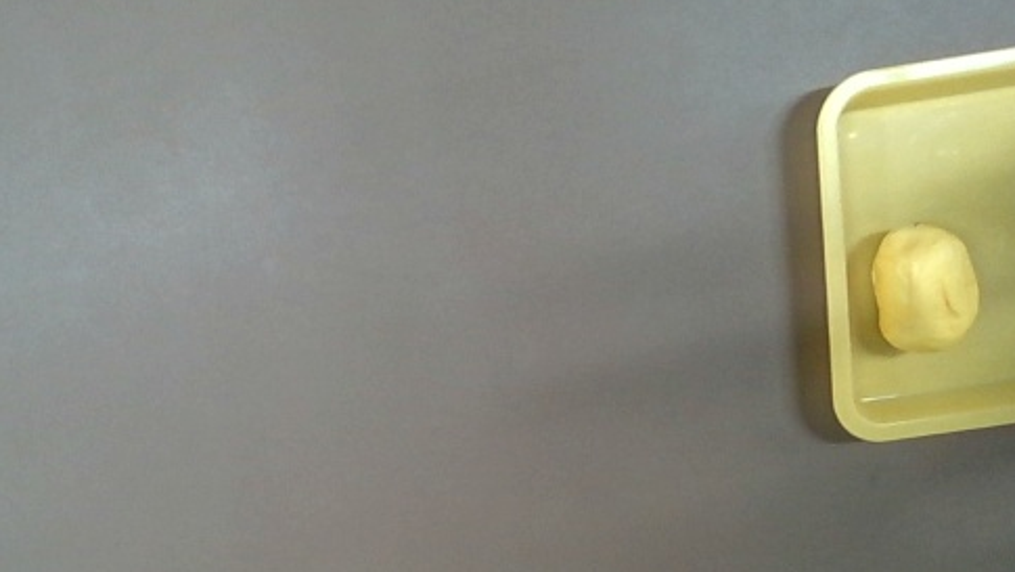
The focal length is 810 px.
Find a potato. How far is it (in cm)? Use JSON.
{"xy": [926, 283], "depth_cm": 55.3}
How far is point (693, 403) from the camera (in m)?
0.61
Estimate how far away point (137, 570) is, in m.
0.65
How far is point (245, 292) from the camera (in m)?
0.61
